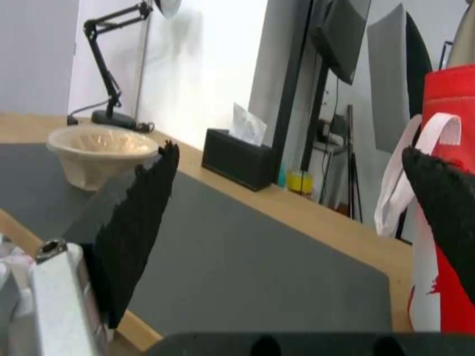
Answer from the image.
- physical length of the black tissue box (mm): 234
